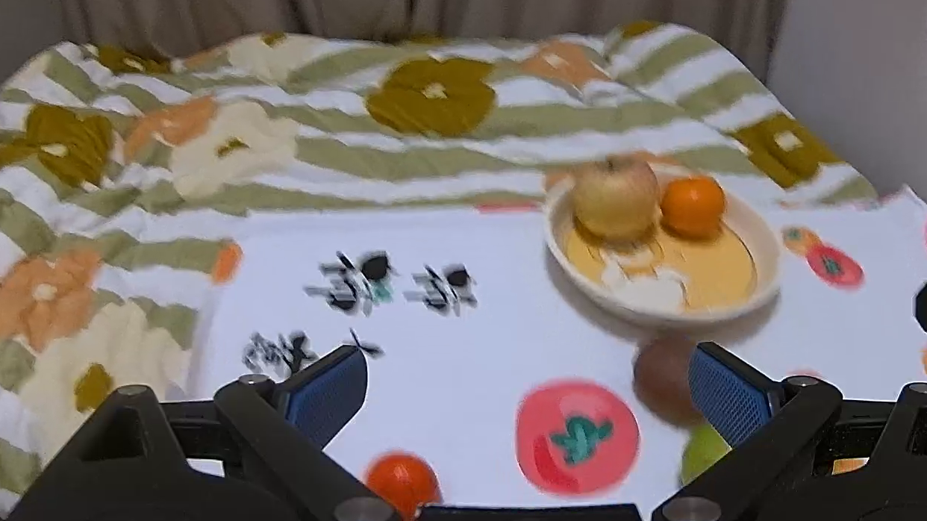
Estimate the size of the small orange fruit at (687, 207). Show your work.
True span ~ 5.7 cm
Endpoints: (660, 207), (725, 207)
Span in pixels = 725 - 660 = 65 px
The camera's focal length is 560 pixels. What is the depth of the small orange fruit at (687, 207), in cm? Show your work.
Distance = focal length * true span / span in pixels = 560 * 5.7 / 65 = 49.1 cm
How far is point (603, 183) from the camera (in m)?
0.434
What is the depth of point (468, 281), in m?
0.425
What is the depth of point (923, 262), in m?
0.465
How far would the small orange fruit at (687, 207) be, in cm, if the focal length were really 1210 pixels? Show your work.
Distance = focal length * true span / span in pixels = 1210 * 5.7 / 65 = 106.1 cm
